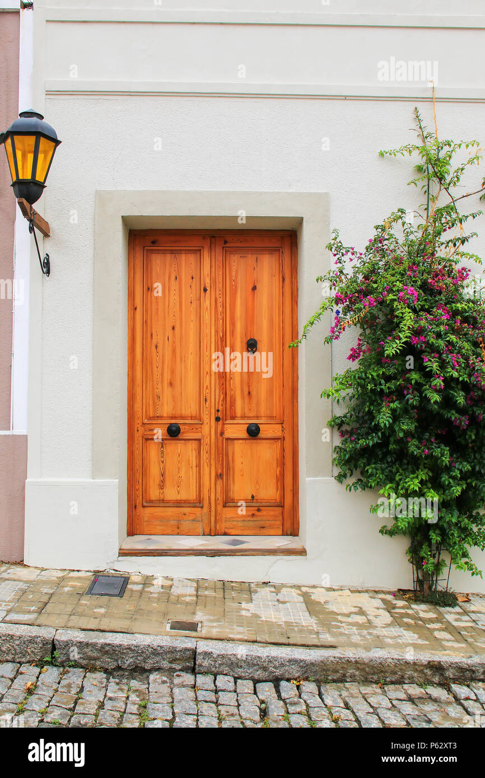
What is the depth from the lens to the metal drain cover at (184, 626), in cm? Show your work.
Edges: (167, 624), (199, 626)
Physical size parallel to the image plane ≈ 21.5 cm
Apparent size = sqrt((199 - 167)^2 + (626 - 624)^2) = 32 px
Focal length ≈ 540 px
Depth = focal length * physical size / apparent size = 540 * 21.5 / 32 = 362.8 cm
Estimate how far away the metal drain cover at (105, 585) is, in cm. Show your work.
Edges: (90, 584), (126, 587)
Physical size parallel to the image plane ≈ 27.8 cm
Apparent size = sqrt((126 - 90)^2 + (587 - 584)^2) = 36 px
Depth = focal length * physical size / apparent size = 540 * 27.8 / 36 = 417.0 cm
